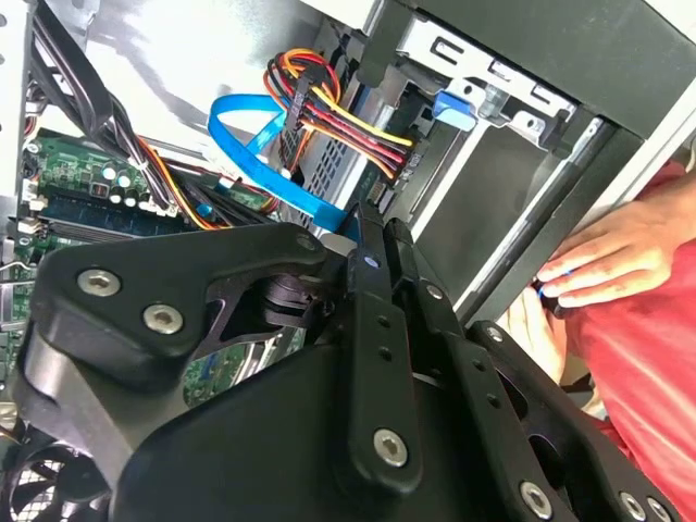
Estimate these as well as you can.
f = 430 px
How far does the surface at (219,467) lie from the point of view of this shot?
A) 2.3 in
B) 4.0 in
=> A)
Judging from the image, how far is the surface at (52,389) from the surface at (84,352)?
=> 0.4 in.
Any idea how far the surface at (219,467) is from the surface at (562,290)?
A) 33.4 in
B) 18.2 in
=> B)
